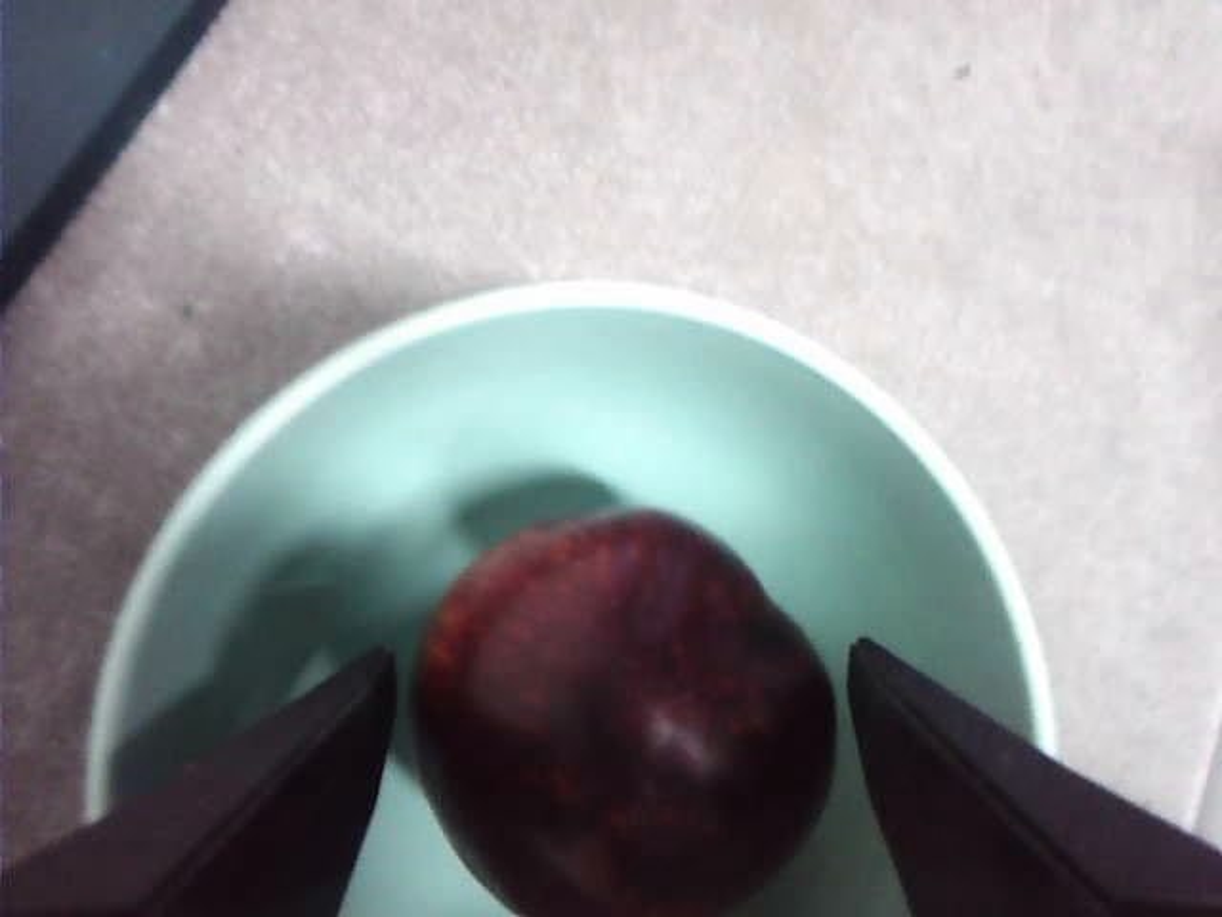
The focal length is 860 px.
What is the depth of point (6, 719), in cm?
14.8
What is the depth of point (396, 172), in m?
0.179
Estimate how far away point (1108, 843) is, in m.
0.073
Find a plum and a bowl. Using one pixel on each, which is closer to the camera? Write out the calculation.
Plum: at (627, 713), depth ≈ 10.4 cm
Bowl: at (571, 409), depth ≈ 15.2 cm
Comparison: 10.4 < 15.2
Closer: plum
